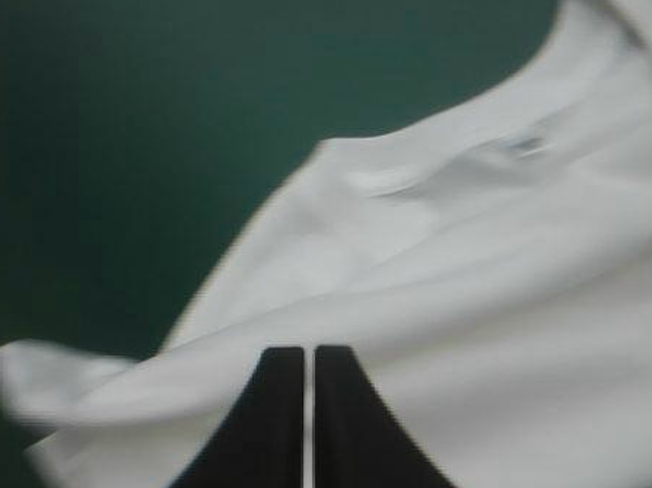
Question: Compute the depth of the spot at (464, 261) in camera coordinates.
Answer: That's 314 millimetres.

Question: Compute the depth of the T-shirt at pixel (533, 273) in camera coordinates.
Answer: That's 309 millimetres.

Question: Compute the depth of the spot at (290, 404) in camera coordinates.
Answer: That's 97 millimetres.

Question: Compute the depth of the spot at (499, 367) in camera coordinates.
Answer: That's 309 millimetres.

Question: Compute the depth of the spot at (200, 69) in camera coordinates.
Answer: That's 343 millimetres.

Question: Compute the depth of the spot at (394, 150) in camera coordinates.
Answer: That's 319 millimetres.

